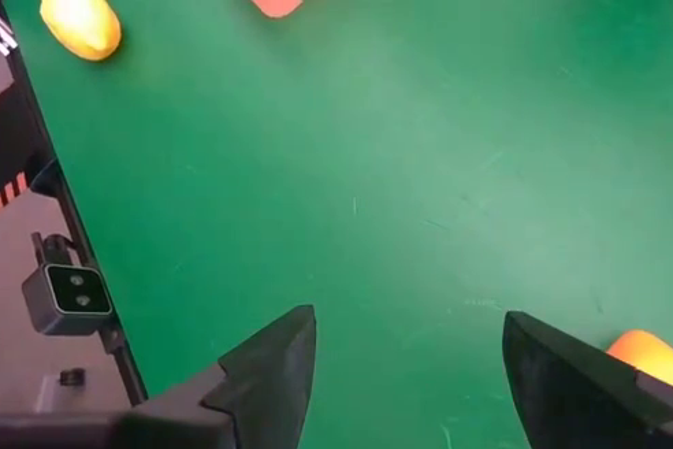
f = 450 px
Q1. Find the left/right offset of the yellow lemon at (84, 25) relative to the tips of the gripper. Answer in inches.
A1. 10.0in left

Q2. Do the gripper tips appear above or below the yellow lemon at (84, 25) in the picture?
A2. below

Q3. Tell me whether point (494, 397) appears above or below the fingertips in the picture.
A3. below

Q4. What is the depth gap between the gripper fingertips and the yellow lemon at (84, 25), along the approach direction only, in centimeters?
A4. about 31.4cm

